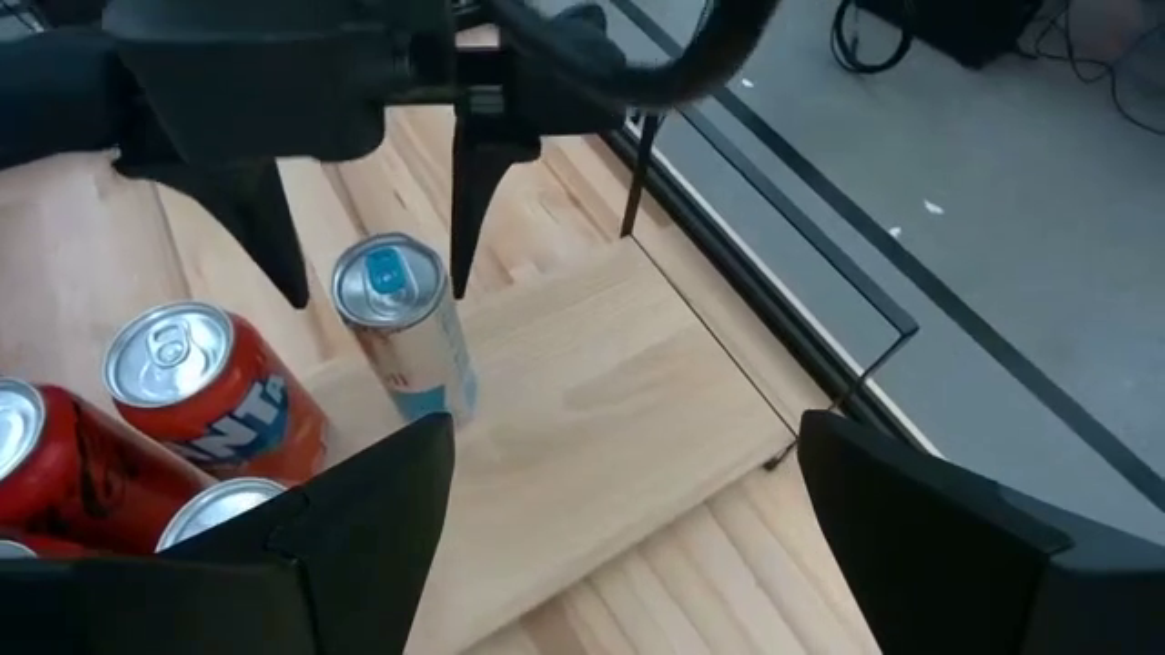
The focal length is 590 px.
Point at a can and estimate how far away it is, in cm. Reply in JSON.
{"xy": [208, 392], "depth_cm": 25.4}
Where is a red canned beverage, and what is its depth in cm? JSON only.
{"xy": [95, 484], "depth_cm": 25.9}
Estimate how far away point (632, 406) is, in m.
0.389
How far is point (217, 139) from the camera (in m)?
0.136
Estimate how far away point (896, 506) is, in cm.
7.9
